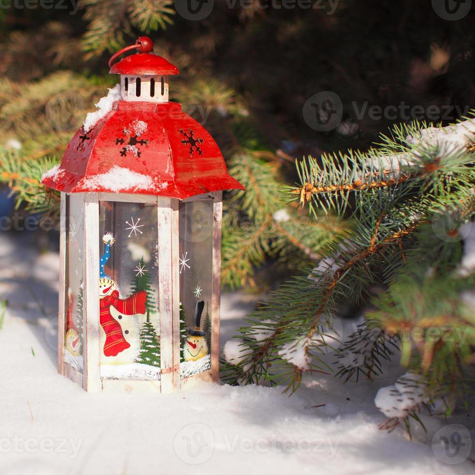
[INFO] the wooden lantern frame at x=164, y=291 depth: 0.602 m
[INFO] greater camera distance (the white wooden corner post at x=91, y=294, the surface at x=190, y=101): the surface at x=190, y=101
[INFO] depth to the red lantern at x=146, y=230: 0.614 m
[INFO] d(the surface at x=244, y=166, the lantern red metal dome roof at x=142, y=153): 0.205 m
